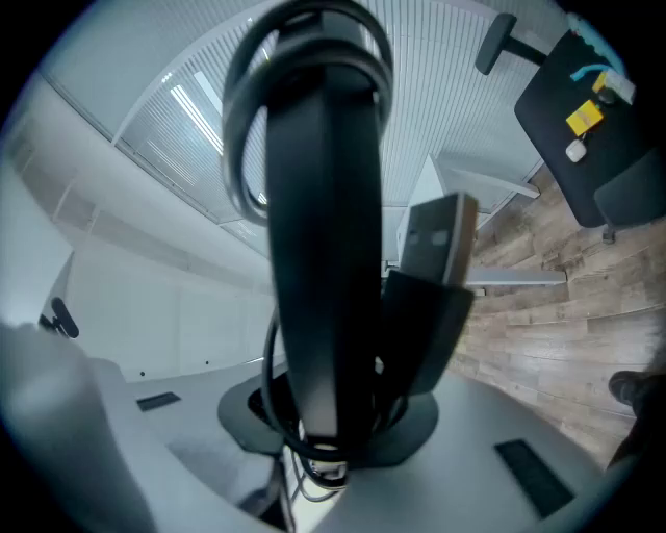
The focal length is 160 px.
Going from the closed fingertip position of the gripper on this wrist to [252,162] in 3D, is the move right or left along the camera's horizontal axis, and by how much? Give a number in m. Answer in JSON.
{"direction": "left", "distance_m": 0.439}

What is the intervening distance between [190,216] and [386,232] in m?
1.79

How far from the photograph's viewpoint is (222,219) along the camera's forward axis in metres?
1.22

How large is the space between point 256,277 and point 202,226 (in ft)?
7.31

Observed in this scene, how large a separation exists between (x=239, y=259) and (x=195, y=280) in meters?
0.76

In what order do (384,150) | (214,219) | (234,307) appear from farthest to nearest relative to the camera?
(234,307), (214,219), (384,150)

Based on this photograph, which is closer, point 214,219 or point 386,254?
point 214,219

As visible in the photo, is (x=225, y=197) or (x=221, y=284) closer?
(x=225, y=197)

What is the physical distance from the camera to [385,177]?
0.77 metres

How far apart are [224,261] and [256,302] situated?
1390mm

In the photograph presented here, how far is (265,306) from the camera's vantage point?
377.5cm

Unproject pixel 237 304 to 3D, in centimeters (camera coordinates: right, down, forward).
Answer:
(-192.2, 68.9, 281.0)

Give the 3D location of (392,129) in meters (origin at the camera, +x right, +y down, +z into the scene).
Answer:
(0.243, -0.585, 0.507)

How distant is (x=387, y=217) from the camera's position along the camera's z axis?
44.03 inches

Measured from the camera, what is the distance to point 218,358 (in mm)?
2136

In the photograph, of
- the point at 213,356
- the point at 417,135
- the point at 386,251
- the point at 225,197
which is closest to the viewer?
the point at 417,135

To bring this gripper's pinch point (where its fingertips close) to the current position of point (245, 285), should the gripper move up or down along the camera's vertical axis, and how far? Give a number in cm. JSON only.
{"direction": "down", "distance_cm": 28.0}

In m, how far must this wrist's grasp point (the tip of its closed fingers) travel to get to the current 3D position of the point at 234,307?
3.32

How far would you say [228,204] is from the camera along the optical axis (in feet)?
3.41

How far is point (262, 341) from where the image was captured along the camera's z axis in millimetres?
3499

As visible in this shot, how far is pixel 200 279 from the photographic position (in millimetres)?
1983

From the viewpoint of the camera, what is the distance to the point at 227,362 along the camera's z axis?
2312mm

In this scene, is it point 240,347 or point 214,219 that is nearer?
point 214,219

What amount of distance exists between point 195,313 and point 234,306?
0.87 m

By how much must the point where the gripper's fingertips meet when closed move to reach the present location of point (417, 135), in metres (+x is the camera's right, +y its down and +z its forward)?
(0.365, -0.630, 0.403)

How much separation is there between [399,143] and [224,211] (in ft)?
4.40

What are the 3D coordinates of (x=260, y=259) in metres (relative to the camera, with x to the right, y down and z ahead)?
(-1.096, -0.150, 2.208)
